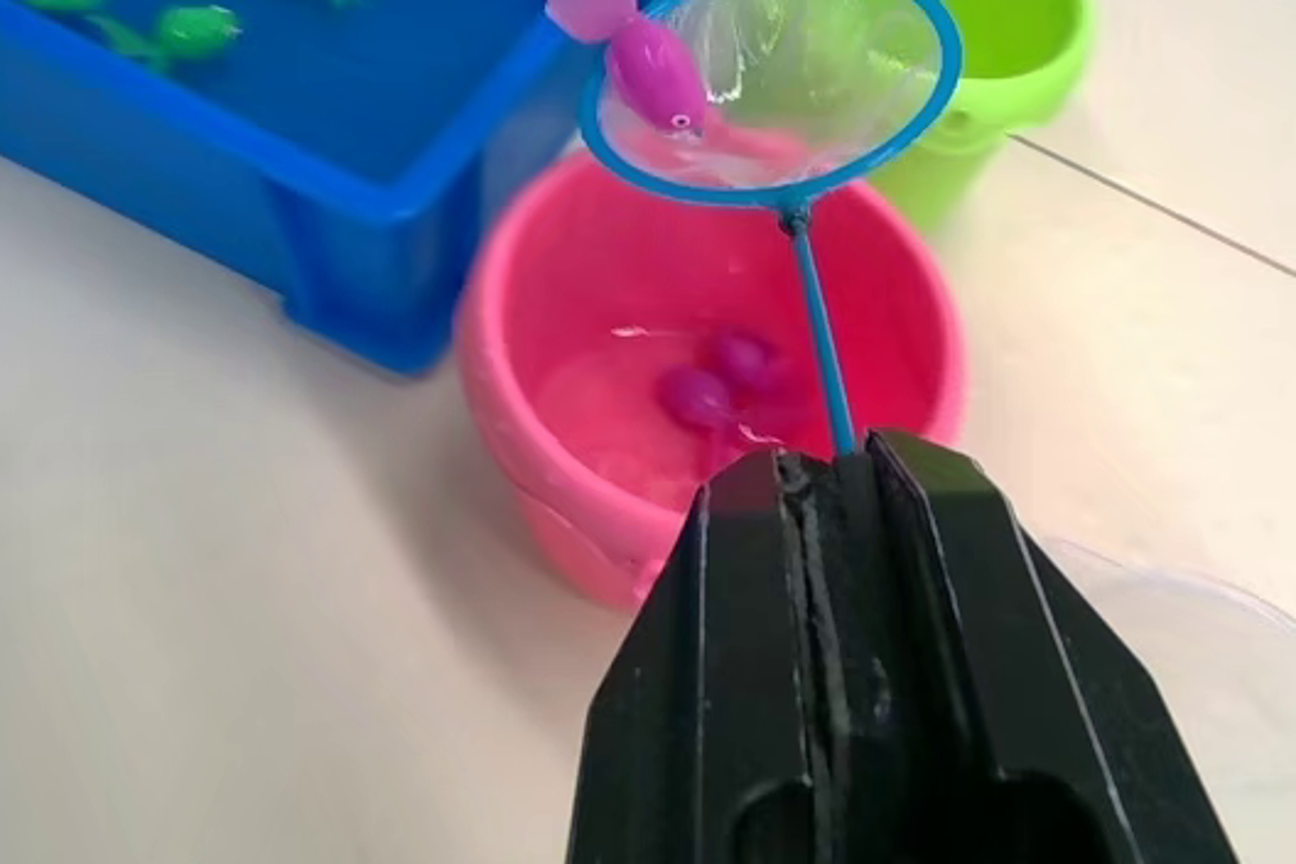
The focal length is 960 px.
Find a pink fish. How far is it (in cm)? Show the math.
Position in the image: (651, 65)
Endpoints: (607, 71), (662, 22)
Span in pixels = sqrt((662 - 607)^2 + (71 - 22)^2) = 74 px
True span ≈ 1.5 cm
Distance = focal length * true span / span in pixels = 960 * 1.5 / 74 = 19.5 cm
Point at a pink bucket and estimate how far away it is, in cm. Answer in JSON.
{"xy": [624, 322], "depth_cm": 28.0}
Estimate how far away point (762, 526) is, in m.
0.070
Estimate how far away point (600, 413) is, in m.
0.274
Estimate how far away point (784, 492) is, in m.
0.077
